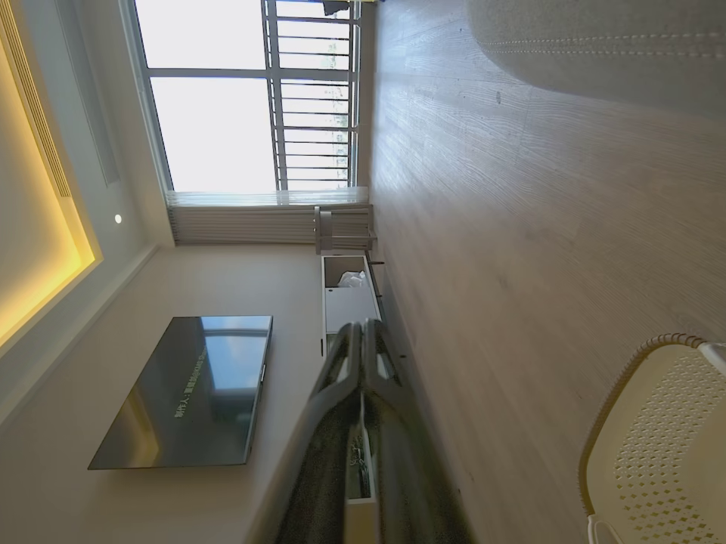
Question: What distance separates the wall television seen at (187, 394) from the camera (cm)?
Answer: 207.9 cm.

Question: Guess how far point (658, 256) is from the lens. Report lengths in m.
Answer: Maybe 0.538 m.

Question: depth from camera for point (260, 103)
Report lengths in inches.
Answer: Roughly 131.8 in from the viewpoint.

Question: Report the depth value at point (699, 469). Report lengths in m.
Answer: Looks like 0.460 m.

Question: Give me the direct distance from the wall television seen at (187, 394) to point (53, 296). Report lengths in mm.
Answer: Straight line: 1362 mm.

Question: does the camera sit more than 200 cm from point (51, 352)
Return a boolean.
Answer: True

